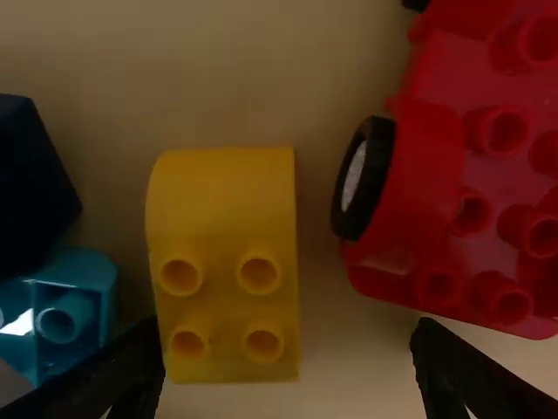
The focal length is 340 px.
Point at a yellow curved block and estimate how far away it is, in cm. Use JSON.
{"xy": [228, 263], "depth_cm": 7.1}
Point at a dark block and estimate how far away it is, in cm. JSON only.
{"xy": [30, 187], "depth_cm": 7.2}
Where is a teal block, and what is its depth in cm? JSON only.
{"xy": [64, 311], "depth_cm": 7.7}
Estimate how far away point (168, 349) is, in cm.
7.4
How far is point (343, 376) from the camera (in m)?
0.10
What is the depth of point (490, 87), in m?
0.06
